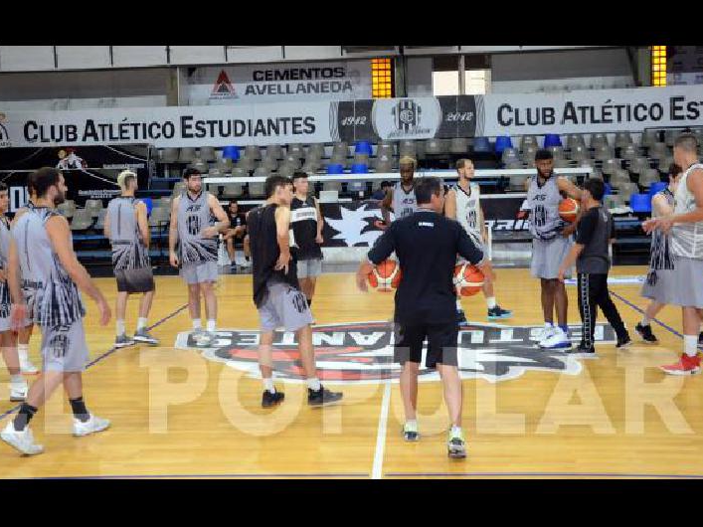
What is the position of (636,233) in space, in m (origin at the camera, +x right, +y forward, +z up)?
(6.50, 19.54, 0.69)

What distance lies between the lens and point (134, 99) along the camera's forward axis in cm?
2501

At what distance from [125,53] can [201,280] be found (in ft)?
53.7

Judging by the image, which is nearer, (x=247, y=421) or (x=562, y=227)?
(x=247, y=421)

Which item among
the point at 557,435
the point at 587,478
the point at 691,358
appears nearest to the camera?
the point at 587,478

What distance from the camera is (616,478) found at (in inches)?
187

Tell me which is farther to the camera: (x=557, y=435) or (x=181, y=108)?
(x=181, y=108)

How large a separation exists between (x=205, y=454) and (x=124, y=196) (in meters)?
4.47

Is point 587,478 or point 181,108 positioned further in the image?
point 181,108

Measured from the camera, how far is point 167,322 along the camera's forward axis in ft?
36.2

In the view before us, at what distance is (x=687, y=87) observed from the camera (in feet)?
69.9

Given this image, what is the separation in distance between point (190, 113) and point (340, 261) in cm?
681

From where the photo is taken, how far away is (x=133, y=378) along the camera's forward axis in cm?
781

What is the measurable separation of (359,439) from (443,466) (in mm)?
774

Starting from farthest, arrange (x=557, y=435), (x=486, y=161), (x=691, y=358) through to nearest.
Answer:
(x=486, y=161) → (x=691, y=358) → (x=557, y=435)

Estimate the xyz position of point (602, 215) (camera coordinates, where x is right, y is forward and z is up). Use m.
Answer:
(2.41, 8.26, 0.46)

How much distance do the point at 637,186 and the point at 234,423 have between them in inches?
626

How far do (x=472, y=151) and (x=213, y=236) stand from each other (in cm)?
1357

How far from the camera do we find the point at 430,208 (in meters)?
5.40

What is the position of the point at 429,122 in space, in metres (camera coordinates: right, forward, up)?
(1.97, 21.71, 3.58)

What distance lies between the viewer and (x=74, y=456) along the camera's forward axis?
5.46 m

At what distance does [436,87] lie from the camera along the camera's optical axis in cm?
2485

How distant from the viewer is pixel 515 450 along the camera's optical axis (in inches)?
211
